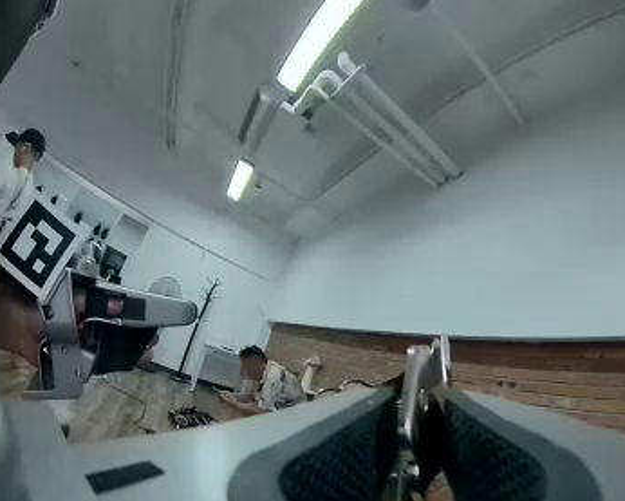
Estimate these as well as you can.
How far does point (x=434, y=11) lie from the point of view of this shot? Report lengths in inches. Reply in plain English. Answer: Estimated at 45.9 inches.
Next: point (x=382, y=377) or point (x=578, y=223), which is closer to the camera? Reply in plain English. Answer: Point (x=578, y=223) is closer.
From point (x=553, y=196), how far is point (x=578, y=223)? Report lengths in inches. Reply in plain English. Answer: About 9.9 inches.
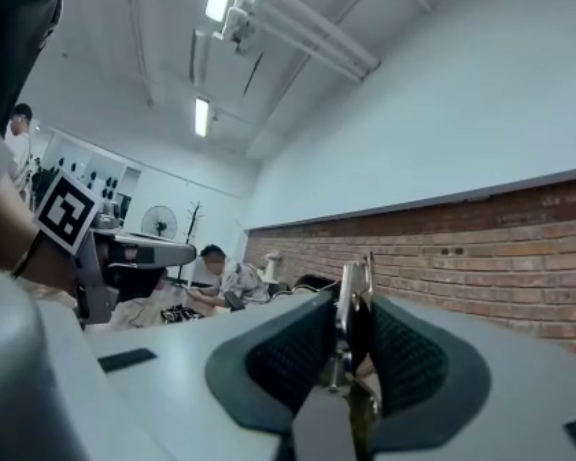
How far does point (x=435, y=22) lie from the point of view of this shot? Report lengths in inches. Reply in plain English. Answer: Estimated at 28.5 inches.
Next: point (x=202, y=146) or point (x=320, y=199), which is closer to the camera? Reply in plain English. Answer: Point (x=320, y=199) is closer.
From point (x=435, y=22), how far is point (x=320, y=199)? Report lengths in inches. Reply in plain English. Answer: About 64.1 inches.
